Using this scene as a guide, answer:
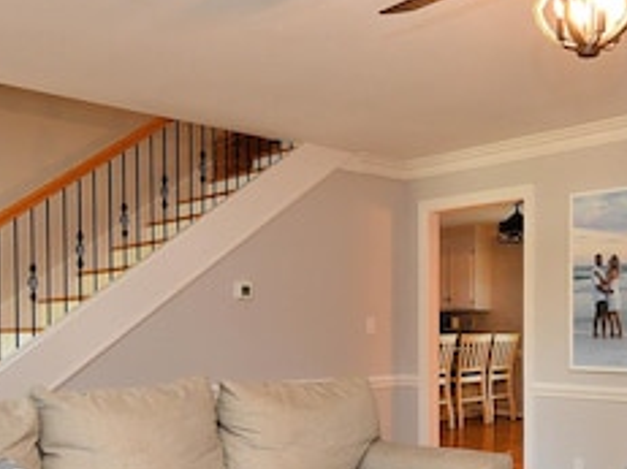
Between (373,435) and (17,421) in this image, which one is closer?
(17,421)

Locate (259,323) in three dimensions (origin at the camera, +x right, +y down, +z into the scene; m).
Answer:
(-0.32, 0.60, 5.46)

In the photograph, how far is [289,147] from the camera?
225 inches

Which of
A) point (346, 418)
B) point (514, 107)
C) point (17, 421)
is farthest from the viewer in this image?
point (514, 107)

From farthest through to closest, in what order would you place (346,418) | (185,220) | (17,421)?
1. (185,220)
2. (346,418)
3. (17,421)

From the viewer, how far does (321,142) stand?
5.59m

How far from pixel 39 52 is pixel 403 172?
2787 mm

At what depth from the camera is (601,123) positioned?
4.68m

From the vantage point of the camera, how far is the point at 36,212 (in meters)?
6.17

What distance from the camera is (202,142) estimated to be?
22.0 ft

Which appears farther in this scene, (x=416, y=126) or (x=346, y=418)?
(x=416, y=126)

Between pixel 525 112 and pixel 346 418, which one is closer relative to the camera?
pixel 346 418

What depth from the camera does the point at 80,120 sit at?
6.39m

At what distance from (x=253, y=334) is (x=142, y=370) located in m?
0.75

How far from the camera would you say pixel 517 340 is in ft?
28.9

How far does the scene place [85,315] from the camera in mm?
4862

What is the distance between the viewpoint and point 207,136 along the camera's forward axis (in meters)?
6.76

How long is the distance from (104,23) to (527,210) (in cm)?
277

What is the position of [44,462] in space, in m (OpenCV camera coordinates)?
(-0.81, 0.72, 2.68)

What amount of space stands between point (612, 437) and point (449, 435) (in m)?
3.32

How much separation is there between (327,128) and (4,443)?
3065 mm

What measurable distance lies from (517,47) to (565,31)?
5.51 feet

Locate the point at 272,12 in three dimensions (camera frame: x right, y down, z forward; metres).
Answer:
(-0.13, -0.85, 3.35)
